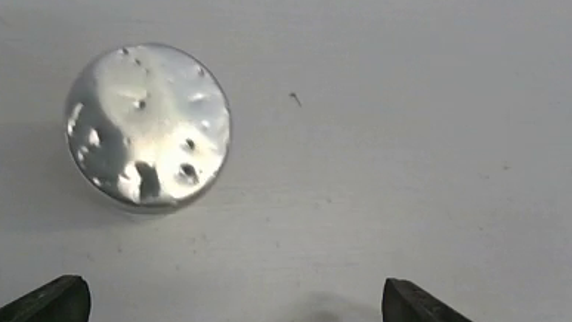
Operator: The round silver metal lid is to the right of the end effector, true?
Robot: no
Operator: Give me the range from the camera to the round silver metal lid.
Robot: around 7.8 inches
